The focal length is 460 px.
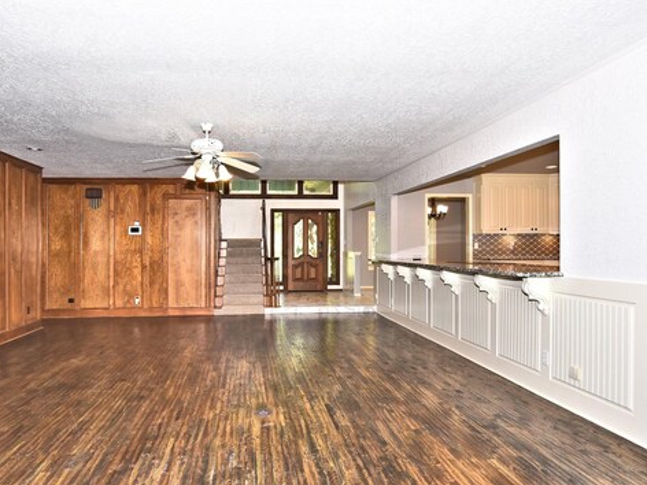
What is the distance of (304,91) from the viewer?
12.7 ft

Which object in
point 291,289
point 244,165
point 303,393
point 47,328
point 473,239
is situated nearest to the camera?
point 303,393

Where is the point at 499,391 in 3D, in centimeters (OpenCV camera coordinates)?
(157, 134, 421)

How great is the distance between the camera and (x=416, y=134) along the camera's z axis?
5434 mm

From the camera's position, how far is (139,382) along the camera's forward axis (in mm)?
4283

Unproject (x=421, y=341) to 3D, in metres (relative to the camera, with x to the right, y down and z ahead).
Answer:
(1.33, 1.36, 6.35)

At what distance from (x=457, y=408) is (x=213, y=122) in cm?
355

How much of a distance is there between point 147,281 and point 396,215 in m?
4.85

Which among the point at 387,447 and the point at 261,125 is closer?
the point at 387,447

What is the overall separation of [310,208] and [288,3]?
10275mm

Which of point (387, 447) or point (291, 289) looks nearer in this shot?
point (387, 447)

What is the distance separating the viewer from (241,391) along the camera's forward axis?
4.05m

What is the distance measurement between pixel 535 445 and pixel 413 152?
14.1ft

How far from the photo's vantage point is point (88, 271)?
8368mm

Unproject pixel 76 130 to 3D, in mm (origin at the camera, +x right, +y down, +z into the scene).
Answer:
(-2782, -1254, 5048)

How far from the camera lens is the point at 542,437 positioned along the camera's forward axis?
317 cm

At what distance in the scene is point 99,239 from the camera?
8.43 meters

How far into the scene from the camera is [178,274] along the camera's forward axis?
28.4ft

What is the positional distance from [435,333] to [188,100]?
4359mm

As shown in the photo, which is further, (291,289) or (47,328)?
(291,289)

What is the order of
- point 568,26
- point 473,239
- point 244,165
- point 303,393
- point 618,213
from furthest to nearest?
point 473,239, point 244,165, point 303,393, point 618,213, point 568,26

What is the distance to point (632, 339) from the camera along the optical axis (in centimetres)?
318

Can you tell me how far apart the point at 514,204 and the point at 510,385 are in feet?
15.9
